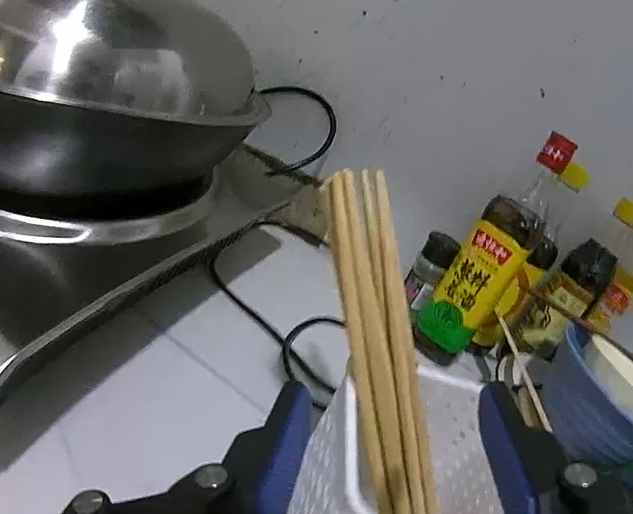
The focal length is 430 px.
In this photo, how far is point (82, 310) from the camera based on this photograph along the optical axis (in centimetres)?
20.5

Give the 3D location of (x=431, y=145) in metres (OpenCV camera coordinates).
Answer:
(0.133, -0.133, 0.486)

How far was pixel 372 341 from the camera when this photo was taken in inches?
7.34

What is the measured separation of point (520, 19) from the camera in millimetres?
400

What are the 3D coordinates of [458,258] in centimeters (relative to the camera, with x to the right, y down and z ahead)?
(13.7, 0.0, 40.3)

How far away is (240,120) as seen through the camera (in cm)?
28.1

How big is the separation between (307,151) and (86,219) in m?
0.336

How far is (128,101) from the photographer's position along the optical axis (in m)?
0.222

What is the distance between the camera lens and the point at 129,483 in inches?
8.26

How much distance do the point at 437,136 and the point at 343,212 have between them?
1.117 feet

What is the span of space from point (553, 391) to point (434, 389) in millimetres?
191

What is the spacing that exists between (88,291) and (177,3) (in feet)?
0.697

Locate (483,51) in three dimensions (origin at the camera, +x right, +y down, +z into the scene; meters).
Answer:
(0.181, -0.239, 0.428)

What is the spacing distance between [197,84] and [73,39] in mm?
91

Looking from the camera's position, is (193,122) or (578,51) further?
(578,51)

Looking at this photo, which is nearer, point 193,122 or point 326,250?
point 193,122

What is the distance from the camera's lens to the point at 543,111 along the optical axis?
16.81 inches

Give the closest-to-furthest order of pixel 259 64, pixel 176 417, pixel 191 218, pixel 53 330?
pixel 53 330 < pixel 176 417 < pixel 191 218 < pixel 259 64

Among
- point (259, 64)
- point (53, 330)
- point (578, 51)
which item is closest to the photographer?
point (53, 330)

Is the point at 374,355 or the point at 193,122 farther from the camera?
the point at 193,122

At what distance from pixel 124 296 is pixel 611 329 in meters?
0.564

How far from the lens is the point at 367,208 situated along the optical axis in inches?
7.61

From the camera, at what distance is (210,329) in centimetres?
35.0
